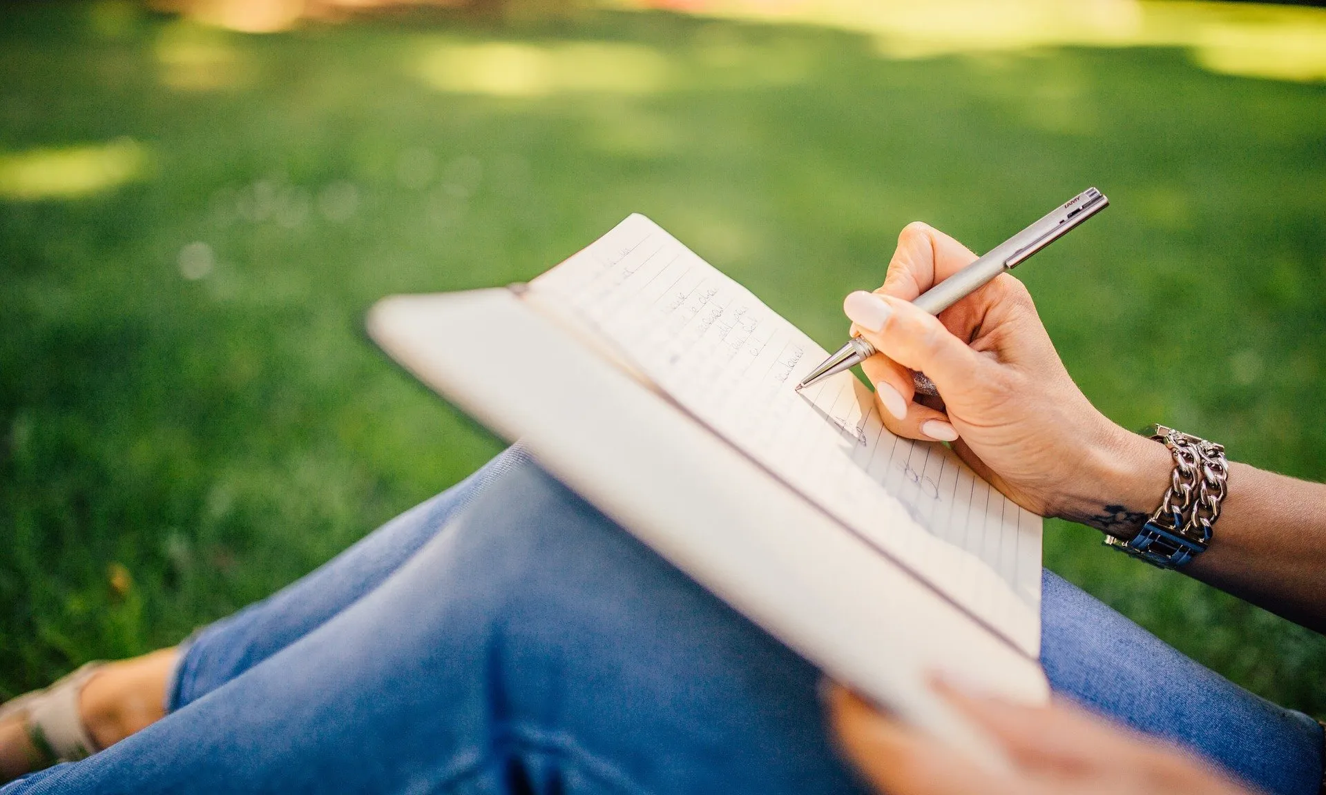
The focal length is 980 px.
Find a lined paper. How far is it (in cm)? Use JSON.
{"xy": [801, 426], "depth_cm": 32.0}
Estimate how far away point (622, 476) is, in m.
0.247
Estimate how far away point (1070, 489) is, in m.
0.360
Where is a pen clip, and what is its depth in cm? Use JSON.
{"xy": [1061, 226], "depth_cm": 37.9}
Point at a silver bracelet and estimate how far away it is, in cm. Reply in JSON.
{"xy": [1182, 502], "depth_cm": 35.7}
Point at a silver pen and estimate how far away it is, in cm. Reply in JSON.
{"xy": [972, 279], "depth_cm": 37.8}
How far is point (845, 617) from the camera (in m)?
0.245
